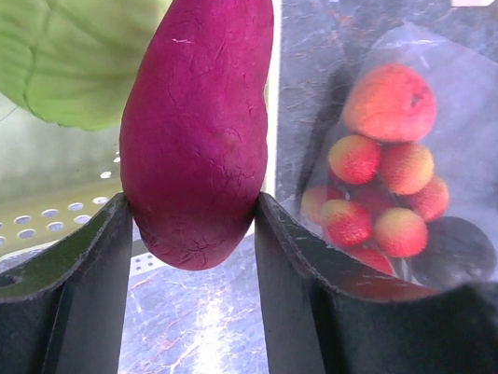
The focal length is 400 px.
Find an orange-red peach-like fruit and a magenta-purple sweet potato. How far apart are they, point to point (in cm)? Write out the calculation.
Orange-red peach-like fruit: pixel (354, 152), depth ~ 30.4 cm
Magenta-purple sweet potato: pixel (195, 117), depth ~ 11.5 cm
Gap in the image plane ~ 11.9 cm
Depth gap = 30.4 - 11.5 = 18.9 cm
Total distance = sqrt(gap in the image plane**2 + depth gap**2) = sqrt(11.9**2 + 18.9**2) = 22.3 cm
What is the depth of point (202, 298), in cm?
34.0
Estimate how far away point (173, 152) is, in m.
0.12
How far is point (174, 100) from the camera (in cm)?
11.4
